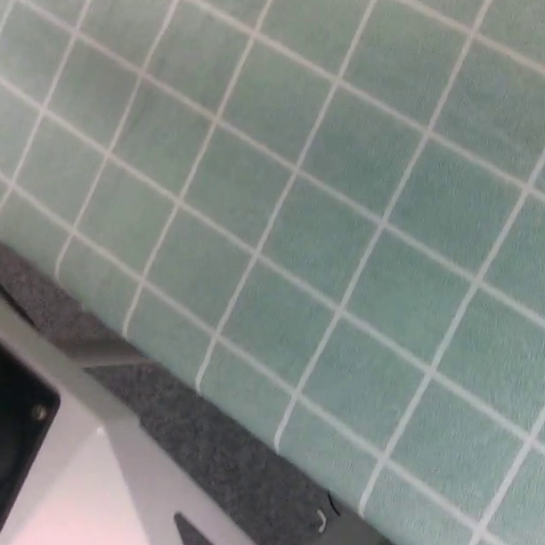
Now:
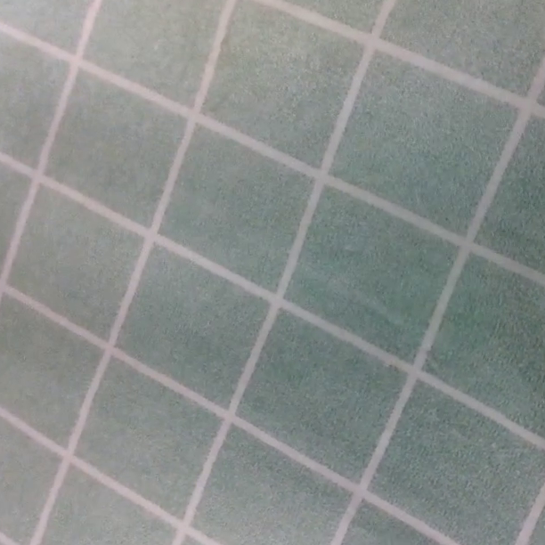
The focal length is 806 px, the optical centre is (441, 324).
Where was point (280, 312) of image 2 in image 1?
[432, 143]
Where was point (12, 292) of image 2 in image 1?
[224, 125]
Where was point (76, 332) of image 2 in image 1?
[271, 156]
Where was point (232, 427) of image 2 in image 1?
[384, 230]
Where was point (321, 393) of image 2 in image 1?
[458, 205]
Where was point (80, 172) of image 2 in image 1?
[288, 34]
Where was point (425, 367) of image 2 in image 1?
[540, 185]
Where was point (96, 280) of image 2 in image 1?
[291, 116]
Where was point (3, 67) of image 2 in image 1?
out of view
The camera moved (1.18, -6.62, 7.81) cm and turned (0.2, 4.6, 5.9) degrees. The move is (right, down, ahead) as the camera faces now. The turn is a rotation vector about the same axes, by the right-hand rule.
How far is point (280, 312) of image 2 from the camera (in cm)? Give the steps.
Match in image 1: (432, 143)
Lens distortion: small
With the camera's turn undone = (432, 143) rotated by (-0.2, -4.6, -5.9) degrees = (349, 150)
Disparity in y = 150 − 312 = -162 px
Pixels from centre = 150 − 324 = -174 px
Depth = (focal length × move down − pixels from centre × move ahead) / disparity = (806 × (-6.62) − (-174) × 7.81) / (-162) = (-5335.72 − (-1358.94)) / (-162) = -3976.78 / (-162) = 24.5 cm
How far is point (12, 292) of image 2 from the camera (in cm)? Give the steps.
Match in image 1: (224, 125)
Lens distortion: small
With the camera's turn undone = (224, 125) rotated by (-0.2, -4.6, -5.9) degrees = (133, 150)
Disparity in y = 150 − 292 = -142 px
Pixels from centre = 150 − 324 = -174 px
Depth = (focal length × move down − pixels from centre × move ahead) / disparity = (806 × (-6.62) − (-174) × 7.81) / (-142) = (-5335.72 − (-1358.94)) / (-142) = -3976.78 / (-142) = 28.0 cm
